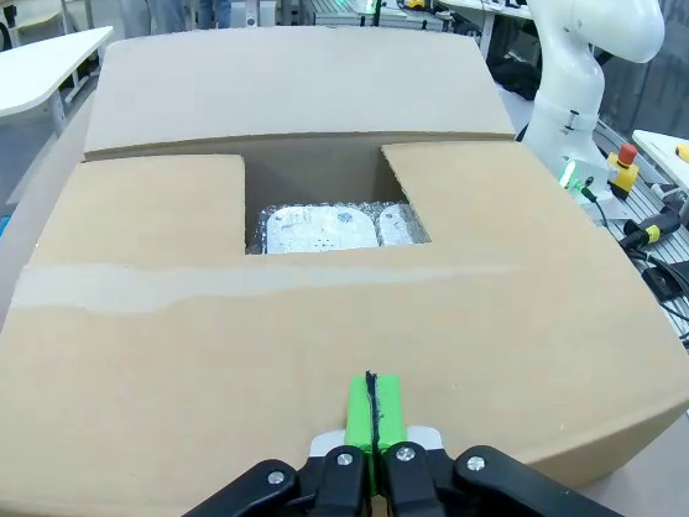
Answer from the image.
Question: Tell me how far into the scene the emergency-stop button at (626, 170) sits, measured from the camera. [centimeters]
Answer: about 76.9 centimeters

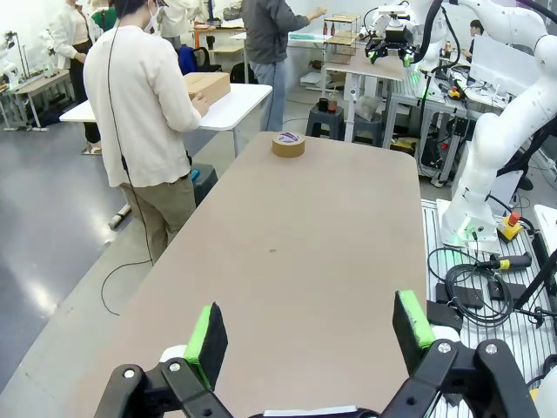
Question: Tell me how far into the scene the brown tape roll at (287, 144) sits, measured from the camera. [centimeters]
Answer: about 100.3 centimeters

